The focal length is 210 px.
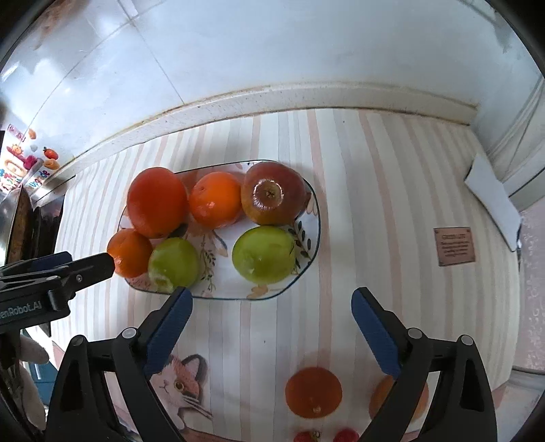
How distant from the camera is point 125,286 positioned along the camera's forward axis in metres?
0.26

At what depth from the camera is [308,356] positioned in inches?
7.59

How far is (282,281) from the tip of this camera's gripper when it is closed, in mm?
73

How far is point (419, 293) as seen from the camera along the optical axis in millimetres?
189

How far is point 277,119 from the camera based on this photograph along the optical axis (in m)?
0.29

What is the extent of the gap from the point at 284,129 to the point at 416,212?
21.7 cm

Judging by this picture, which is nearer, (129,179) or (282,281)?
(282,281)

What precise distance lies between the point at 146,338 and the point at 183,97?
1.143 ft

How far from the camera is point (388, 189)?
0.23 metres

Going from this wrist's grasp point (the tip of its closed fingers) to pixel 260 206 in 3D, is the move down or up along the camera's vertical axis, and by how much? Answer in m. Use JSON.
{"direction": "up", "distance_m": 0.058}

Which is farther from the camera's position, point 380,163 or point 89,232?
point 89,232

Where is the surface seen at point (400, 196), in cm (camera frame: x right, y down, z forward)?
(16.3, -4.4, 22.7)

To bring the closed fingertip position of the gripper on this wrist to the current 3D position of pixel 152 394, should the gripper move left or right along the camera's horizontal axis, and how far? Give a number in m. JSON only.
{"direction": "left", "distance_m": 0.037}

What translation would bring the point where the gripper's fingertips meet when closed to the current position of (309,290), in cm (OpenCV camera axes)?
(4.0, 2.6, 8.6)

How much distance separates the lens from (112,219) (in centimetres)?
30.1

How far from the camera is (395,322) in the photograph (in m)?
0.07

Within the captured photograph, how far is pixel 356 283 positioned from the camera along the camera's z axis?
208mm

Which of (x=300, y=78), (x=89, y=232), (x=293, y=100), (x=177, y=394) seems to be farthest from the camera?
(x=89, y=232)

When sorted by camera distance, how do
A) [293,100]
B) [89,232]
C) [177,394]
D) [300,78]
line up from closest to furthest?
[177,394] < [300,78] < [293,100] < [89,232]

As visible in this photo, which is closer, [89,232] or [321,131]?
[321,131]

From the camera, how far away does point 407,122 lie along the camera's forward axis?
0.26 meters

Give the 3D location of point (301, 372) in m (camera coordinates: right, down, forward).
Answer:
(0.029, 0.132, 0.163)

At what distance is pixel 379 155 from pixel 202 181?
231 millimetres

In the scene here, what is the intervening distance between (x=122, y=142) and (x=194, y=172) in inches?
9.80

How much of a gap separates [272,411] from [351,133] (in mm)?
379

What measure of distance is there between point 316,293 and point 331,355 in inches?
2.83

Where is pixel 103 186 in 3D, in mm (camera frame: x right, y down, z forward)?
(-354, -95, 336)
